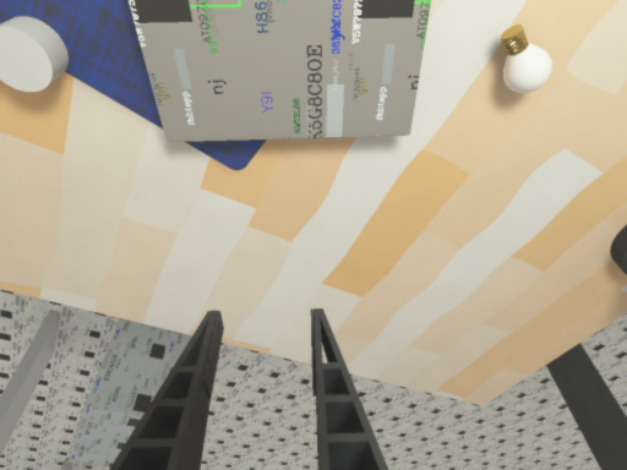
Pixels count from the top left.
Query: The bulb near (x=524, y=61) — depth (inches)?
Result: 10.6
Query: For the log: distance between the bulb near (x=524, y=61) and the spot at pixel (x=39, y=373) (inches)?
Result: 87.1
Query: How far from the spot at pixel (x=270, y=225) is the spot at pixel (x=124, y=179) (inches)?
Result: 5.2
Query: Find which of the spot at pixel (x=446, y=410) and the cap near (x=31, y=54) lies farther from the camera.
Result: spot at pixel (x=446, y=410)
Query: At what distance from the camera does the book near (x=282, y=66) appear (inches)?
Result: 10.5
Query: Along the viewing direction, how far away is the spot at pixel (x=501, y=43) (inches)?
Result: 11.3
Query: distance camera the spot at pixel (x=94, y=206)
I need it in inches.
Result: 14.3
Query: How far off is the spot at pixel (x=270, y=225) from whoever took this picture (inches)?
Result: 15.2
